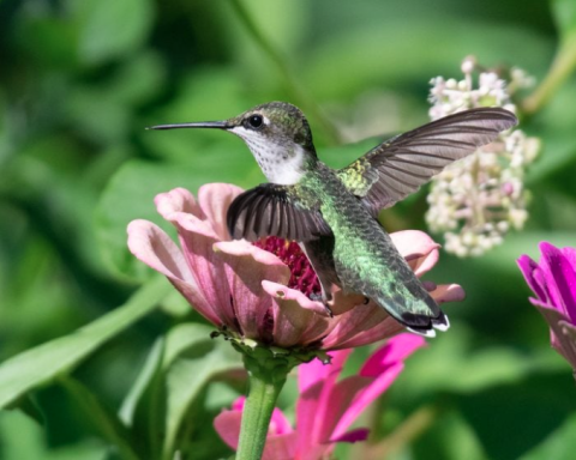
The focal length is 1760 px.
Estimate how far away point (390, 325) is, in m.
0.380
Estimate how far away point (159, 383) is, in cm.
42.6
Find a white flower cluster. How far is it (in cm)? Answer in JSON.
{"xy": [481, 173], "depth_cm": 43.6}
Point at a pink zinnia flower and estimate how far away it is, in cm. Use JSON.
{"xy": [263, 277], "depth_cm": 36.5}
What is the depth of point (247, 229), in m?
0.361
